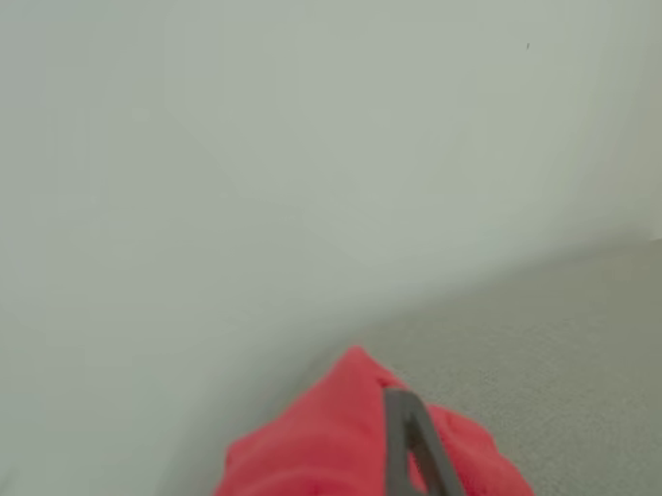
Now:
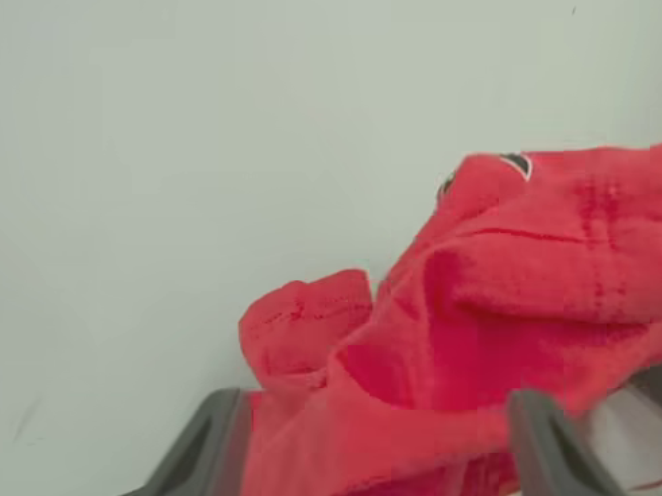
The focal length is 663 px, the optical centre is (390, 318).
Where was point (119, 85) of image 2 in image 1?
[73, 151]
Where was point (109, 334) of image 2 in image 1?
[80, 397]
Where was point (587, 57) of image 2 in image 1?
[546, 81]
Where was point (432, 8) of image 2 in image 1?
[387, 48]
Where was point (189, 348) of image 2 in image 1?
[164, 402]
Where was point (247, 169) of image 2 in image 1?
[211, 221]
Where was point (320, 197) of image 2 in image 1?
[287, 241]
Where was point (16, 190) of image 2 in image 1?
out of view
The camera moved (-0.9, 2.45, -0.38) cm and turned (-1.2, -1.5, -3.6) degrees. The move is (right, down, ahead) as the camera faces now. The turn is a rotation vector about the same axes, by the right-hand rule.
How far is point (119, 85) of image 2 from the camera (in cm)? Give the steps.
In image 1: (73, 151)
Lens distortion: small
Without the rotation = (73, 151) rotated by (1.2, 1.5, 3.6) degrees = (104, 119)
Disparity in y = 119 - 85 = 34 px
Pixels from centre = 119 - 318 = -199 px
Depth = (focal length * move down - pixels from centre * move ahead) / disparity = (663 * 2.45 - (-199) * (-0.38)) / 34 = (1624.35 - 75.62) / 34 = 1548.73 / 34 = 45.6 cm
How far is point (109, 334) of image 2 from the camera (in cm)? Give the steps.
In image 1: (80, 397)
Lens distortion: small
Without the rotation = (80, 397) rotated by (1.2, 1.5, 3.6) degrees = (98, 363)
Disparity in y = 363 - 334 = 29 px
Pixels from centre = 363 - 318 = 45 px
Depth = (focal length * move down - pixels from centre * move ahead) / disparity = (663 * 2.45 - 45 * (-0.38)) / 29 = (1624.35 - (-17.1)) / 29 = 1641.45 / 29 = 56.6 cm
